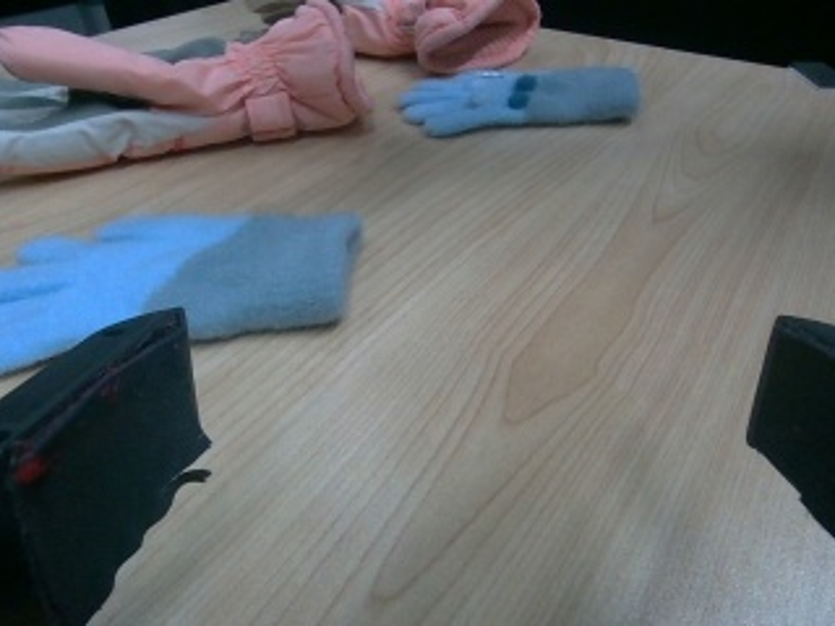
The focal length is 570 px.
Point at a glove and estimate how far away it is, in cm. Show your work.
Pixel: (455, 105)
Endpoints: (403, 108), (637, 88)
Size in the image = √((637 − 403)² + (108 − 88)²) = 235 px
Actual size ≈ 13.0 cm
Distance = focal length × actual size ÷ size in the image = 570 × 13.0 ÷ 235 = 31.5 cm
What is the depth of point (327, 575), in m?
0.13
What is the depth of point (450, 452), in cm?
15.1
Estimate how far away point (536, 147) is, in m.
0.29
